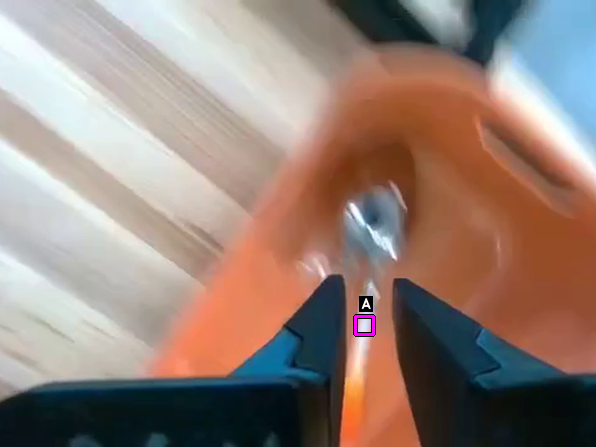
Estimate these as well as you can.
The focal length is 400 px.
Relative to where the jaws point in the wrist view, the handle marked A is 71 millimetres down.
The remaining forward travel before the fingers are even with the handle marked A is 87 millimetres.
